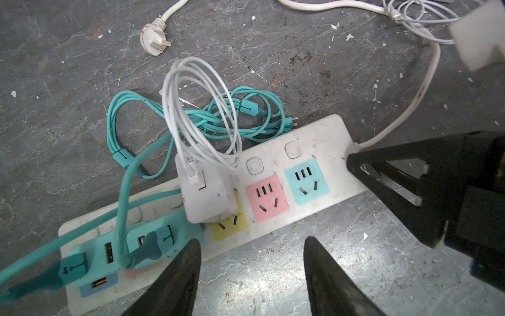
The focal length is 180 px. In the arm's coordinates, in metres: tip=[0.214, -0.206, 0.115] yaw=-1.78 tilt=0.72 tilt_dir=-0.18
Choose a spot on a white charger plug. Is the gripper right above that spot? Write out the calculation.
White charger plug: pixel (209, 200)
Going straight down, the gripper lands at: (252, 229)
Offset right in the image ≈ -0.030 m
Offset up in the image ≈ 0.024 m
Image right, in the arm's axes = (cos(yaw), sin(yaw)) = (cos(-1.78), sin(-1.78)) = (-0.208, -0.978)
Image up, in the arm's axes = (-sin(yaw), cos(yaw)) = (0.978, -0.208)
Move = offset right × image right + offset up × image up = -0.030 × (-0.208, -0.978) + 0.024 × (0.978, -0.208) = (0.030, 0.024) m
Goal = tip + move = (0.214, -0.206) + (0.030, 0.024) = (0.244, -0.182) m
Length of the move = √(0.030² + 0.024²) = 0.038 m
Lined up (within 0.02 m)? 0.038 ≥ 0.02, so no
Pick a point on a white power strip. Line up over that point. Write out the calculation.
White power strip: pixel (321, 142)
Going straight down, the gripper lands at: (252, 229)
Offset right in the image ≈ 0.070 m
Offset up in the image ≈ 0.077 m
Image right, in the arm's axes = (cos(yaw), sin(yaw)) = (cos(-1.78), sin(-1.78)) = (-0.208, -0.978)
Image up, in the arm's axes = (-sin(yaw), cos(yaw)) = (0.978, -0.208)
Move = offset right × image right + offset up × image up = 0.070 × (-0.208, -0.978) + 0.077 × (0.978, -0.208) = (0.061, -0.084) m
Goal = tip + move = (0.214, -0.206) + (0.061, -0.084) = (0.275, -0.290) m
Length of the move = √(0.061² + (-0.084)²) = 0.104 m
Lined up to begin with (within 0.02 m)? 0.104 ≥ 0.02, so no
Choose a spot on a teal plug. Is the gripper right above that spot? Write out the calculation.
Teal plug: pixel (67, 270)
Going straight down, the gripper lands at: (252, 229)
Offset right in the image ≈ -0.128 m
Offset up in the image ≈ -0.019 m
Image right, in the arm's axes = (cos(yaw), sin(yaw)) = (cos(-1.78), sin(-1.78)) = (-0.208, -0.978)
Image up, in the arm's axes = (-sin(yaw), cos(yaw)) = (0.978, -0.208)
Move = offset right × image right + offset up × image up = -0.128 × (-0.208, -0.978) + (-0.019) × (0.978, -0.208) = (0.008, 0.129) m
Goal = tip + move = (0.214, -0.206) + (0.008, 0.129) = (0.222, -0.077) m
Length of the move = √(0.008² + 0.129²) = 0.129 m
Lined up (within 0.02 m)? 0.129 ≥ 0.02, so no
